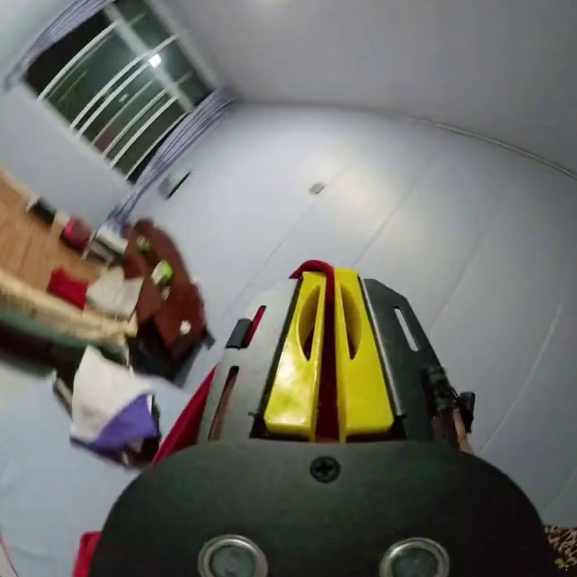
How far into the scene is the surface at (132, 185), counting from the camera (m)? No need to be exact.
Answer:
I'd estimate 3.27 m.
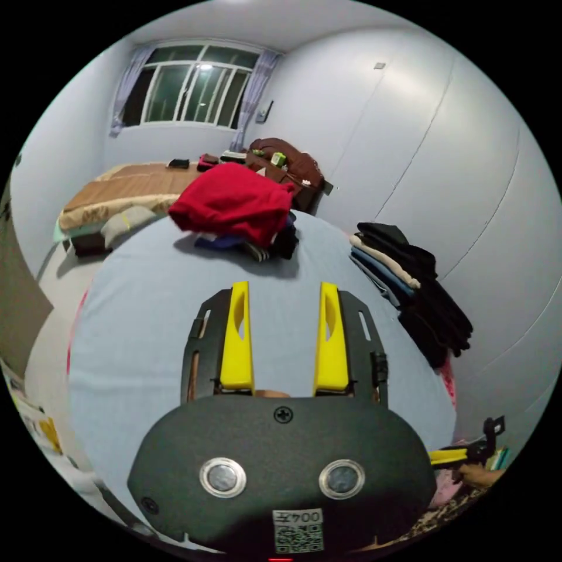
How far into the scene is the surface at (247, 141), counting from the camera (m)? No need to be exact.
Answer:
I'd estimate 2.47 m.
